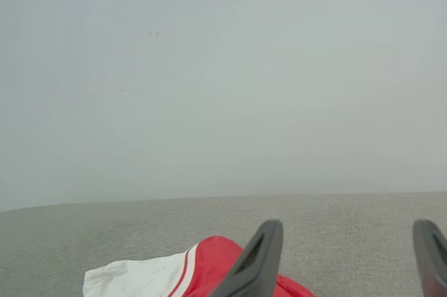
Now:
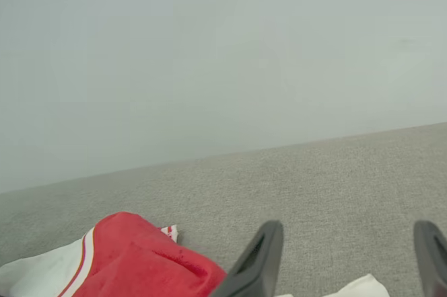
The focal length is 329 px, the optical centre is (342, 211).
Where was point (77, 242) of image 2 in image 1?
[179, 255]
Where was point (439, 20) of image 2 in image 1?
out of view
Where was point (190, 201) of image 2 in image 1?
hidden
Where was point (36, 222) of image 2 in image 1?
[136, 233]
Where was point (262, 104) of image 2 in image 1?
[328, 154]
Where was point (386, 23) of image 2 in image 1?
[446, 98]
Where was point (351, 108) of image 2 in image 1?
[405, 166]
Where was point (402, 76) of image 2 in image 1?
out of view
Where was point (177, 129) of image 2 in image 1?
[250, 166]
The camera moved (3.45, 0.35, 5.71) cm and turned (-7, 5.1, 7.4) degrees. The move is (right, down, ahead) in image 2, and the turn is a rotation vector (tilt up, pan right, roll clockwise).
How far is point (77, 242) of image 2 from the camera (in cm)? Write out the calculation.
Match in image 1: (179, 255)
Lens distortion: too large to triangulate
Estimated depth ≈ 31.1 cm
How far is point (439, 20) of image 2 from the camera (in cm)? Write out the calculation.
Match in image 1: out of view, so can't triangulate
Estimated depth ≈ 51.7 cm
